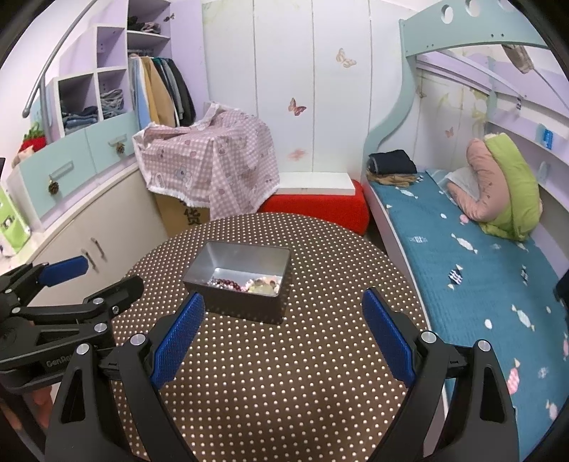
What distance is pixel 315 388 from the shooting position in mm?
222

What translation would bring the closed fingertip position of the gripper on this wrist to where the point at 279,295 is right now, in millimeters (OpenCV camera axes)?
(-3, 37, 139)

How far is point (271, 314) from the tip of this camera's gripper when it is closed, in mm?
173

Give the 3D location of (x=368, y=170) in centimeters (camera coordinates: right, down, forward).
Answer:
(63.4, -47.3, 144.9)

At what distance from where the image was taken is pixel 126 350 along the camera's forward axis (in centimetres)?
6.1

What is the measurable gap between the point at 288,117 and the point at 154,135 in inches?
36.75

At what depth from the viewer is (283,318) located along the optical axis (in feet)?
1.016

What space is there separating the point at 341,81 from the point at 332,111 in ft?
0.803

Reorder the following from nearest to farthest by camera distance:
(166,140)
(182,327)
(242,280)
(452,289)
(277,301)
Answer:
(182,327)
(277,301)
(242,280)
(452,289)
(166,140)

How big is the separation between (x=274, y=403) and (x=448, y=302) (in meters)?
0.714

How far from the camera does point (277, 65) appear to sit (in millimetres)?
1188

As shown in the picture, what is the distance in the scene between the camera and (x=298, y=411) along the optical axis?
19.9 cm

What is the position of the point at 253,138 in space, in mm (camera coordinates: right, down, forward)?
(-165, -588, 1218)

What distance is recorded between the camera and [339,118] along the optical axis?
1.389m

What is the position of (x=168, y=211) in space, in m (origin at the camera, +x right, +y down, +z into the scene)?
(-0.633, -0.138, 1.115)

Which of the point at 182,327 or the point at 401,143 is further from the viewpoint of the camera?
the point at 401,143

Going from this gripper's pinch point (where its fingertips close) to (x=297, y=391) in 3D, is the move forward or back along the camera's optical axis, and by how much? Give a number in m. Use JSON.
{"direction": "forward", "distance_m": 0.092}

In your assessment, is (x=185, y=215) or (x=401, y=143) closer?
(x=185, y=215)

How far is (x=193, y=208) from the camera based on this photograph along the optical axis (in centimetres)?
108.0

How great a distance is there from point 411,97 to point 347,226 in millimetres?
1106

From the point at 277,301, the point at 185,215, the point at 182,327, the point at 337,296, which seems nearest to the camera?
the point at 182,327

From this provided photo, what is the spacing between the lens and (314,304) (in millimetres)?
332

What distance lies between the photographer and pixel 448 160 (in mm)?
1366

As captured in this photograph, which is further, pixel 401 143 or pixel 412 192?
pixel 401 143

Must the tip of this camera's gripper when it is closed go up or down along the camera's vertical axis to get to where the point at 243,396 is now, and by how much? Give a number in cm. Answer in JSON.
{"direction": "down", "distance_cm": 16.3}

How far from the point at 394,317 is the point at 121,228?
43.52 inches

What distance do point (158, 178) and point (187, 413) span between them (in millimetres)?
1053
